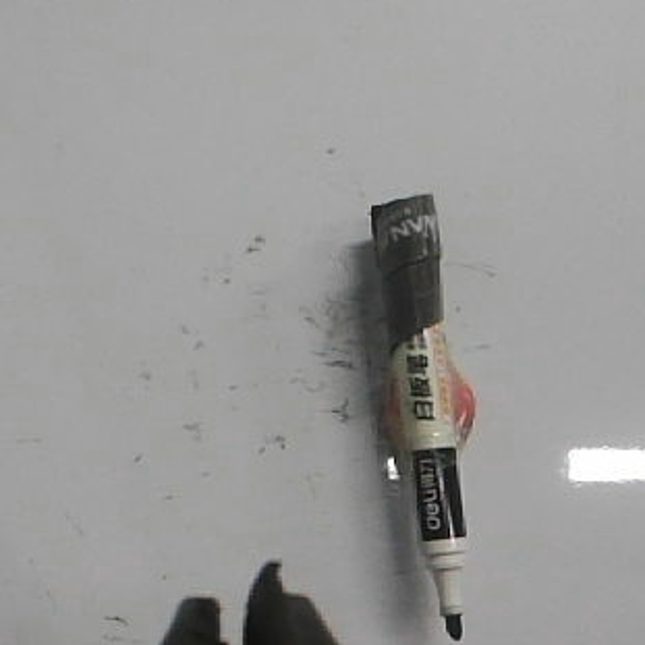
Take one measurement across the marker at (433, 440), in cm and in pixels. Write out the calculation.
Actual size ≈ 13.7 cm
Edge pixels: (413, 198), (450, 636)
Size in the image = √((450 − 413)² + (636 − 198)²) = 440 px
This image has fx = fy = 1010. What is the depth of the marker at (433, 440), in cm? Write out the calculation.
Distance = focal length × actual size ÷ size in the image = 1010 × 13.7 ÷ 440 = 31.4 cm
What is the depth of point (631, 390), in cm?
33.8
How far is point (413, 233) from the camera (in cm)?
31.8
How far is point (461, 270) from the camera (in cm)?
34.5
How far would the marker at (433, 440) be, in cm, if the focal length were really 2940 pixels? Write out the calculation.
Distance = focal length × actual size ÷ size in the image = 2940 × 13.7 ÷ 440 = 91.5 cm
